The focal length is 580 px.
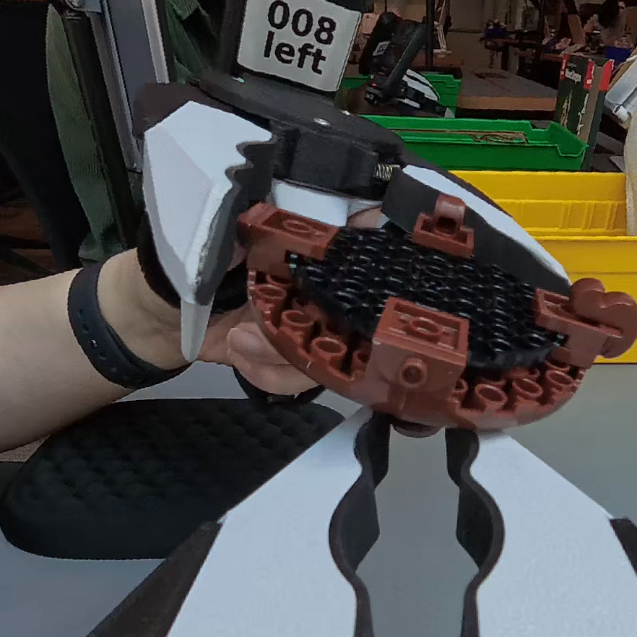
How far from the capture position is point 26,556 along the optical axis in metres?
0.299

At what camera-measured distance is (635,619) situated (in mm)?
63

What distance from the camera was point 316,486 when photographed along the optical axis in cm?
10.0

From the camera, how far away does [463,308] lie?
0.393 ft

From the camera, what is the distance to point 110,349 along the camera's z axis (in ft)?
0.974
